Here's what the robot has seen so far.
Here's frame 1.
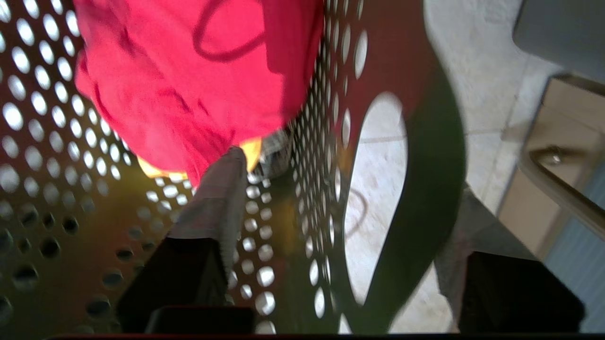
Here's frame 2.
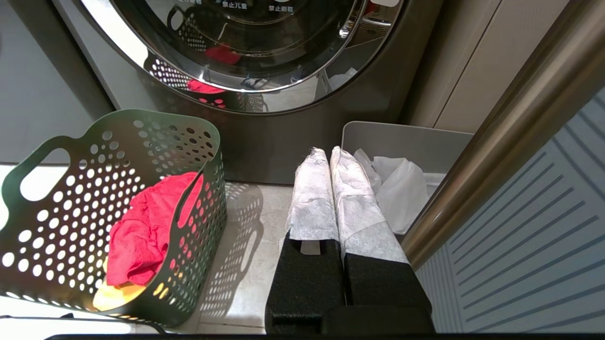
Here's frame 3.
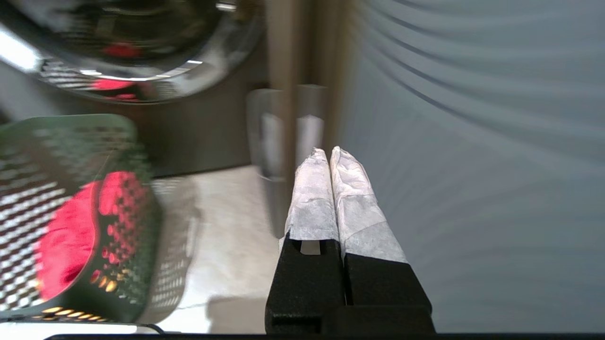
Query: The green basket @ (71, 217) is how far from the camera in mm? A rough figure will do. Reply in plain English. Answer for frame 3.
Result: I'd estimate 669 mm.
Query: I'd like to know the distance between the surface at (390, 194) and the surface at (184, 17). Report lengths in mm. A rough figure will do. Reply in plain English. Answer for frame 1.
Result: Estimated: 446 mm.
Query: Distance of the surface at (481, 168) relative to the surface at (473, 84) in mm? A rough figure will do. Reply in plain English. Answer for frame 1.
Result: They're about 161 mm apart.
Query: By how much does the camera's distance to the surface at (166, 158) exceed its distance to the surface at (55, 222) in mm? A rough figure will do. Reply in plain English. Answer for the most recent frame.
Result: 171 mm behind.
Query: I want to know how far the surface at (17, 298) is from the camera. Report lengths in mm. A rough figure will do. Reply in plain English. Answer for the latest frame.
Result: About 619 mm from the camera.
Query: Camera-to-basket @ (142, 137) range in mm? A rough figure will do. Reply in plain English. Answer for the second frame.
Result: The depth is 703 mm.
